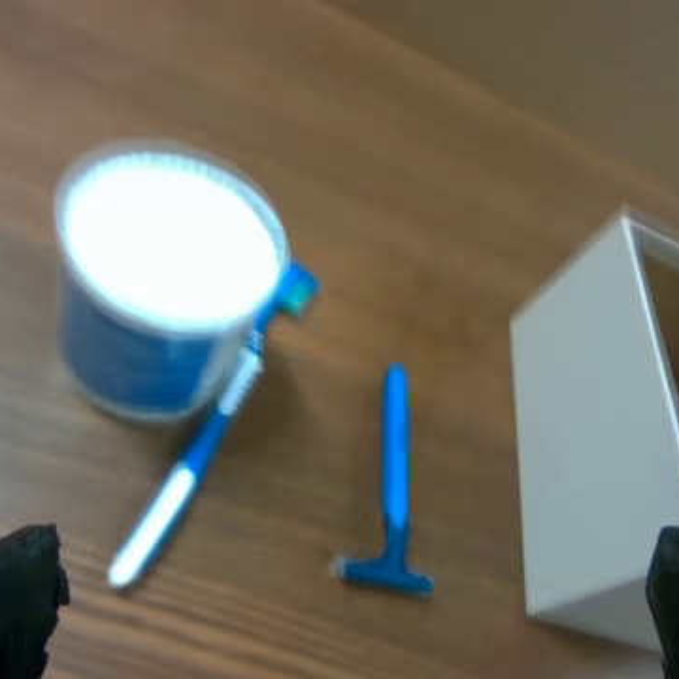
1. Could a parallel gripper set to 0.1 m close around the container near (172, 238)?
Yes
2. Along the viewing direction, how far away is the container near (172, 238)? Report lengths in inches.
8.6 in or so.
